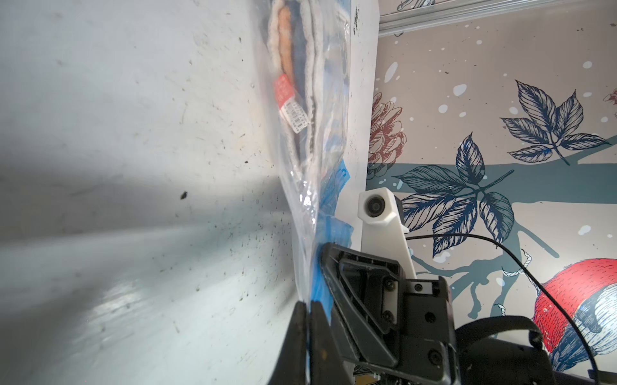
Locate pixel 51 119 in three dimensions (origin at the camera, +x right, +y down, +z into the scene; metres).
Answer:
(-0.073, -0.018, 0.061)

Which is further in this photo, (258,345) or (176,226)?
(258,345)

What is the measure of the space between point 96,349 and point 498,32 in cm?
91.1

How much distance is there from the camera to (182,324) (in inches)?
4.29

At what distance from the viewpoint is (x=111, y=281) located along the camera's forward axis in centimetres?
8.0

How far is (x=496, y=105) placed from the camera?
57.1cm

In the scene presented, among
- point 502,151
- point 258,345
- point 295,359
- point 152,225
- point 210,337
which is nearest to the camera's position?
point 295,359

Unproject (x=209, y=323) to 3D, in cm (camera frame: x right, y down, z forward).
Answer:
(-5.6, 7.3, 12.5)

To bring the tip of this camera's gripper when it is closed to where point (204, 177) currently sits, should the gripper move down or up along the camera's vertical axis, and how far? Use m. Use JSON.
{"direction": "up", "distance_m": 0.055}

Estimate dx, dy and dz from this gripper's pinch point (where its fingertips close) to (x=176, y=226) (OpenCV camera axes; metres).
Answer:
(-0.061, -0.033, 0.006)

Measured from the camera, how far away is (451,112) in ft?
2.017

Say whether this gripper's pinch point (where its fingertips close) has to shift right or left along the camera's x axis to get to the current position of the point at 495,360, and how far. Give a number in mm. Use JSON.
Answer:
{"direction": "right", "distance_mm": 145}

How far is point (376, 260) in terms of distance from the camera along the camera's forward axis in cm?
15.6

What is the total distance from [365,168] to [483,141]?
312 mm

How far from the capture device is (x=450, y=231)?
0.600 meters

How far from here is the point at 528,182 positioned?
0.530 meters

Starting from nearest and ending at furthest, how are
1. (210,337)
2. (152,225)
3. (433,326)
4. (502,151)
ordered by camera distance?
(152,225) → (210,337) → (433,326) → (502,151)

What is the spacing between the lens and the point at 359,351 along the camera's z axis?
0.143 metres

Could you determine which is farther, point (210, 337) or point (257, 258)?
point (257, 258)

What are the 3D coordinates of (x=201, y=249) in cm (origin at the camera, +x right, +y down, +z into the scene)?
(-5.6, 3.1, 11.6)

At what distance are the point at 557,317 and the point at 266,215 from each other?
2.482ft

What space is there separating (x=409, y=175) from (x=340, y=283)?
1.993 ft

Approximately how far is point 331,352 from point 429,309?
12.2 centimetres

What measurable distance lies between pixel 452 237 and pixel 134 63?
28.23 inches

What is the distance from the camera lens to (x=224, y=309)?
136 mm

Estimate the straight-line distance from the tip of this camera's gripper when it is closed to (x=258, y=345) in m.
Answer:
0.113
